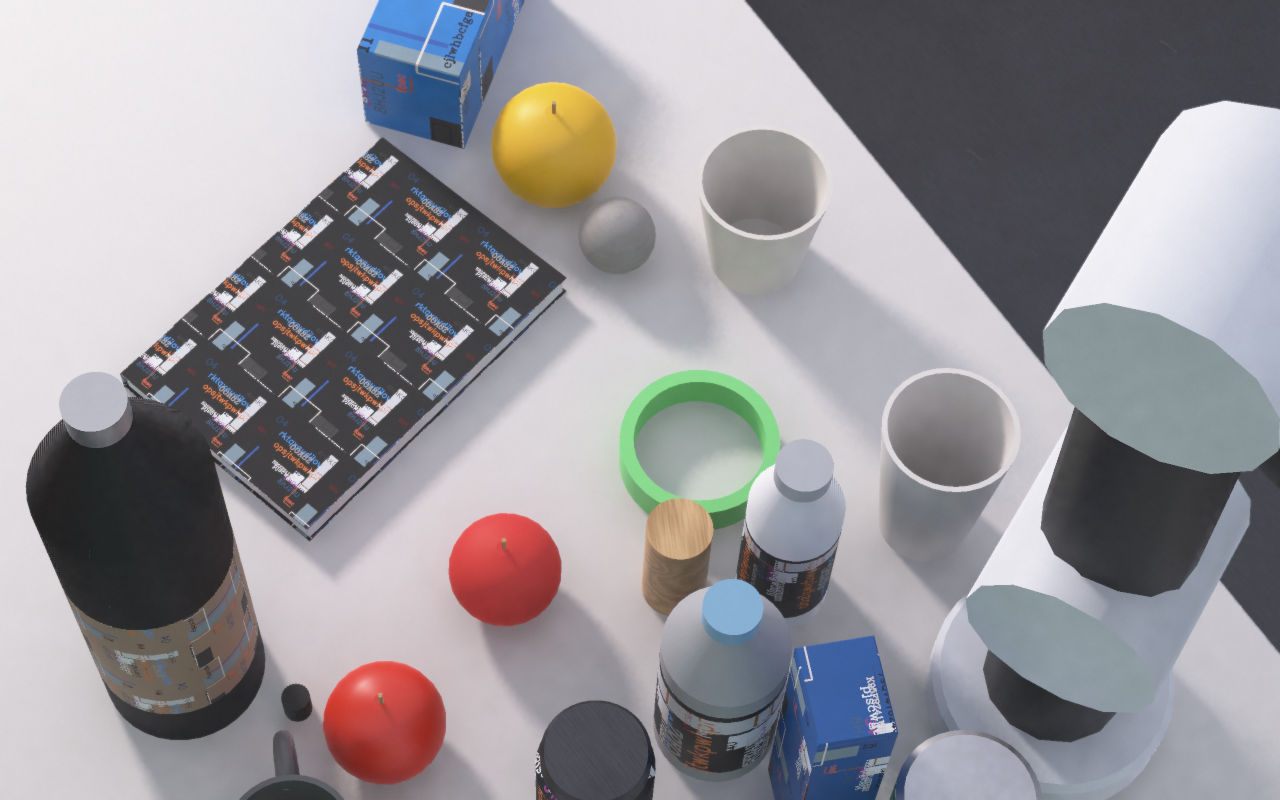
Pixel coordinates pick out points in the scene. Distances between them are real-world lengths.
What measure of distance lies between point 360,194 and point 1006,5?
1.09 metres

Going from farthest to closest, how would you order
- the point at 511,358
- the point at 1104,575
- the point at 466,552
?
the point at 511,358
the point at 466,552
the point at 1104,575

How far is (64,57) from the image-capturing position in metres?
1.57

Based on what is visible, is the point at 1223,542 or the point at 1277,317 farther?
the point at 1223,542

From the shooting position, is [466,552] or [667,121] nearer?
[466,552]

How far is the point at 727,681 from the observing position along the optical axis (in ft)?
4.09

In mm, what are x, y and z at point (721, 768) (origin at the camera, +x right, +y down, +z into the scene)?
(44, 197, 1337)

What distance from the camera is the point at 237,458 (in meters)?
1.42

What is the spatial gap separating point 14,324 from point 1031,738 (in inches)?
25.05

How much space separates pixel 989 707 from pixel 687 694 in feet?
0.61

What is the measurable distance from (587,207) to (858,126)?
0.88 m

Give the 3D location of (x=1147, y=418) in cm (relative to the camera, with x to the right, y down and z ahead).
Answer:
(20.2, 0.7, 99.4)

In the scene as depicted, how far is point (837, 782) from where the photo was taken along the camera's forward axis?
4.059ft

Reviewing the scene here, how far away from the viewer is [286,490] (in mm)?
1412

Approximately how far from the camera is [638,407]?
4.708ft

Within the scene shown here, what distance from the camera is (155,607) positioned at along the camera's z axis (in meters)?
1.20

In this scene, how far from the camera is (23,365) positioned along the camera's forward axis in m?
1.46
